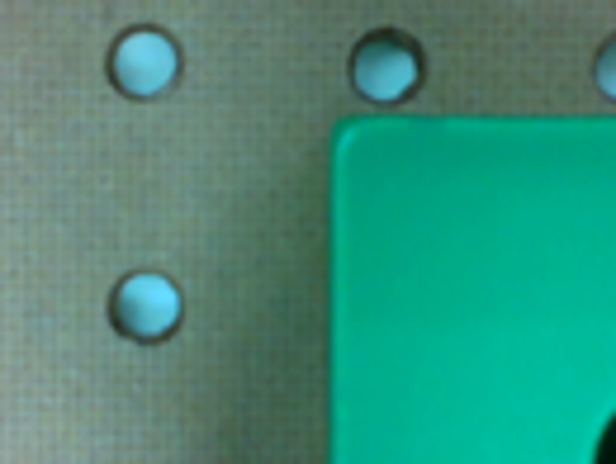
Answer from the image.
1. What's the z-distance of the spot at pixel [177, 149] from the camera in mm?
150 mm.
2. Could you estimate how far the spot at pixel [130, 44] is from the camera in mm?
152 mm.
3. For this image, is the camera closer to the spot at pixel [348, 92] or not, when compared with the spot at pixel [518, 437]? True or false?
False.
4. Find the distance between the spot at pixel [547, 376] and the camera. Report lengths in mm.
118 mm.
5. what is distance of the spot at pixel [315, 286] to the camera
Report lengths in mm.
151 mm.
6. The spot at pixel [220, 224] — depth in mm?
151 mm.
